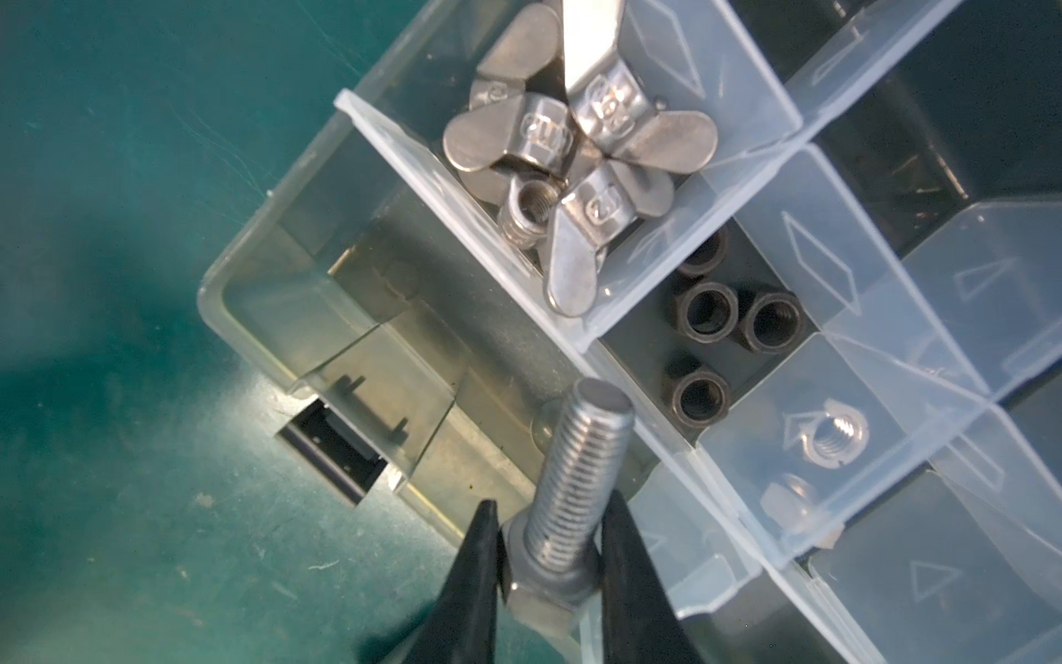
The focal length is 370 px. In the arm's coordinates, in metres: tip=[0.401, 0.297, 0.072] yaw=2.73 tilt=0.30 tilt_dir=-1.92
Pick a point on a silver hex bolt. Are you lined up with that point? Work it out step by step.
Silver hex bolt: at (575, 489)
Going straight down, the gripper lands at: (531, 532)
Gap right in the picture ≈ 0.009 m
Gap up in the picture ≈ 0.021 m
Picture right, in the arm's axes = (cos(yaw), sin(yaw)) = (cos(2.73), sin(2.73)) = (-0.916, 0.400)
Picture up, in the arm's axes = (-sin(yaw), cos(yaw)) = (-0.400, -0.916)
Move = gap right · picture right + gap up · picture up = 0.009 · (-0.916, 0.400) + 0.021 · (-0.400, -0.916) = (-0.017, -0.016) m
New position = tip + move = (0.401, 0.297) + (-0.017, -0.016) = (0.384, 0.281) m
Distance to move = √((-0.017)² + (-0.016)²) = 0.023 m
Lined up (within 0.02 m)? 0.023 ≥ 0.02, so no
